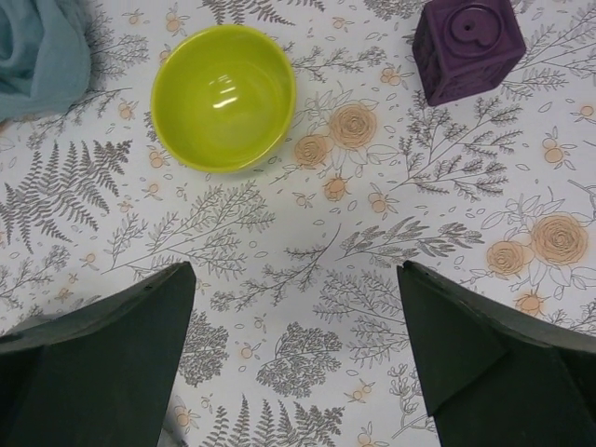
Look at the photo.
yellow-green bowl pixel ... column 223, row 98
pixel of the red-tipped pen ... red-tipped pen not visible
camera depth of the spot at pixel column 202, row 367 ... 0.306 m
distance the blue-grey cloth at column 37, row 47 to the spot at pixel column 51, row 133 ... 0.080 m
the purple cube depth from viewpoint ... 0.244 m
